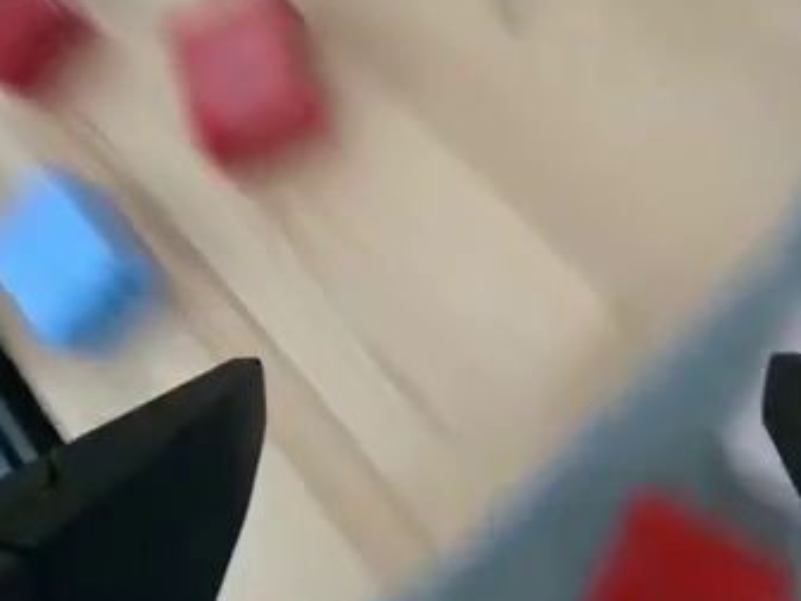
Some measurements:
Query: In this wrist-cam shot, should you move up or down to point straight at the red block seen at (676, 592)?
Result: down
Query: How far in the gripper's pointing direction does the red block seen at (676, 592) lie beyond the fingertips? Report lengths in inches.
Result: 2.6 inches
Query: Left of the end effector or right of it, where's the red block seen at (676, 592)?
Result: right
